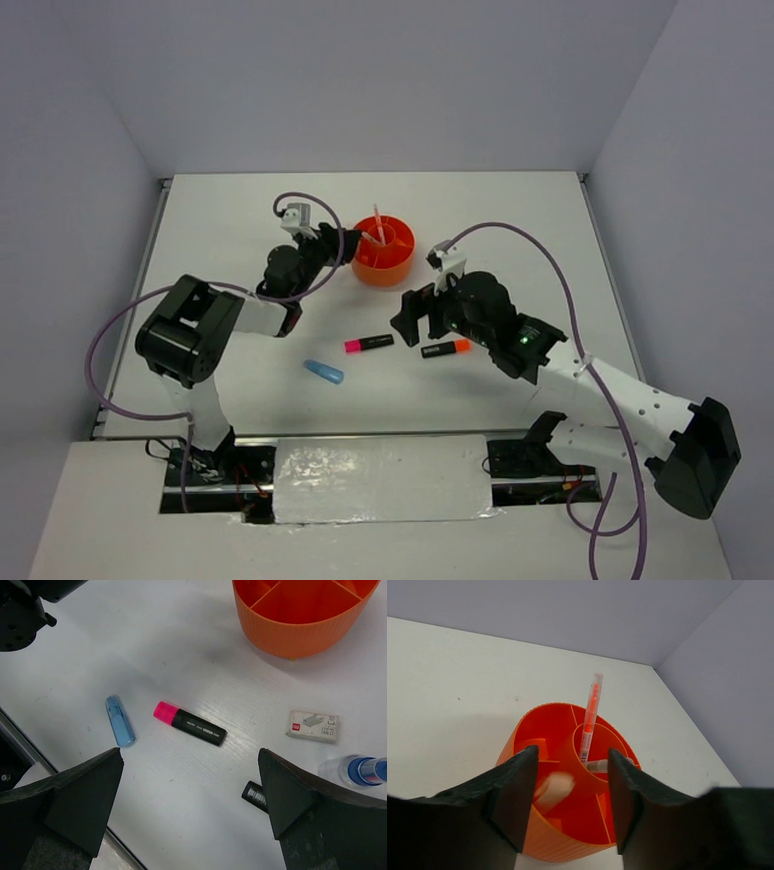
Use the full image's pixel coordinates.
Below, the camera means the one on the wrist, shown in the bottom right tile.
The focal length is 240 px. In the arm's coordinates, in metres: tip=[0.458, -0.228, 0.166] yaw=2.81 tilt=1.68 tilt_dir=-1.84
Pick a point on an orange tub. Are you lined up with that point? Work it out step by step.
Orange tub: pixel (538, 846)
Spot straight below the gripper: (497, 833)
Gap right in the image ≈ 0.023 m
Gap up in the image ≈ -0.024 m
Image right, in the arm's axes = (cos(yaw), sin(yaw)) = (cos(2.81), sin(2.81)) = (-0.946, 0.326)
Image up, in the arm's axes = (-sin(yaw), cos(yaw)) = (-0.326, -0.946)
Move = gap right × image right + gap up × image up = 0.023 × (-0.946, 0.326) + (-0.024) × (-0.326, -0.946) = (-0.014, 0.030) m
Target = tip + move = (0.458, -0.228) + (-0.014, 0.030) = (0.444, -0.198) m
Distance to move = √((-0.014)² + 0.030²) = 0.033 m
Lined up (within 0.02 m)? 0.033 ≥ 0.02, so no
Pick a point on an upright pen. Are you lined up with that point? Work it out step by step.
Upright pen: pixel (589, 720)
Spot straight below the gripper: (497, 833)
Gap right in the image ≈ 0.023 m
Gap up in the image ≈ 0.058 m
Image right, in the arm's axes = (cos(yaw), sin(yaw)) = (cos(2.81), sin(2.81)) = (-0.946, 0.326)
Image up, in the arm's axes = (-sin(yaw), cos(yaw)) = (-0.326, -0.946)
Move = gap right × image right + gap up × image up = 0.023 × (-0.946, 0.326) + 0.058 × (-0.326, -0.946) = (-0.041, -0.047) m
Target = tip + move = (0.458, -0.228) + (-0.041, -0.047) = (0.417, -0.275) m
Distance to move = √((-0.041)² + (-0.047)²) = 0.062 m
Lined up (within 0.02 m)? 0.062 ≥ 0.02, so no
